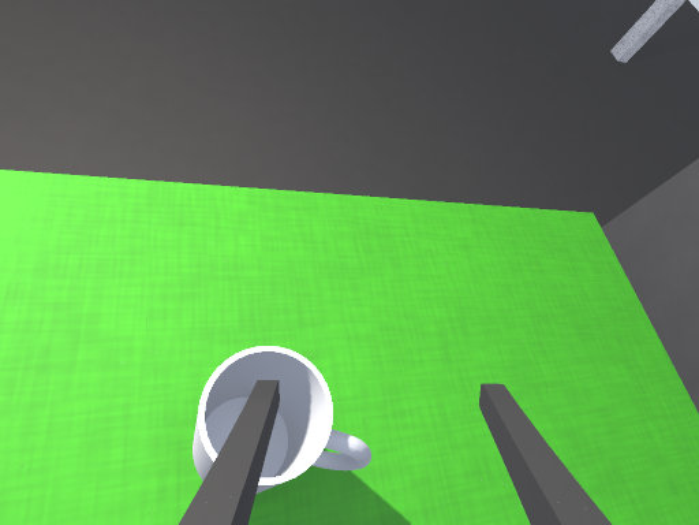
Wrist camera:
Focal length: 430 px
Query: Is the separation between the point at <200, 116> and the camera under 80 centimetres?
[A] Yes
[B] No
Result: [B] No
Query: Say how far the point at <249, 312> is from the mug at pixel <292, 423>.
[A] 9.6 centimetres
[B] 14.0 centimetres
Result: [A] 9.6 centimetres
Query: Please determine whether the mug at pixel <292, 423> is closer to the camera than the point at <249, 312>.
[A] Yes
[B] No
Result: [A] Yes
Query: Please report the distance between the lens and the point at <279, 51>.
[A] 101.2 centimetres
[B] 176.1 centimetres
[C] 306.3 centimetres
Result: [B] 176.1 centimetres
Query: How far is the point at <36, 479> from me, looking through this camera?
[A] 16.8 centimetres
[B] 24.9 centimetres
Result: [B] 24.9 centimetres
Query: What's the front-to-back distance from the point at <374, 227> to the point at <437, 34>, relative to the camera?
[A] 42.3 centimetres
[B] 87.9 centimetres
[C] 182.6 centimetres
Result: [C] 182.6 centimetres
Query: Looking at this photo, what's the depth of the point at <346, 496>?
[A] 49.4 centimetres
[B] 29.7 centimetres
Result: [B] 29.7 centimetres
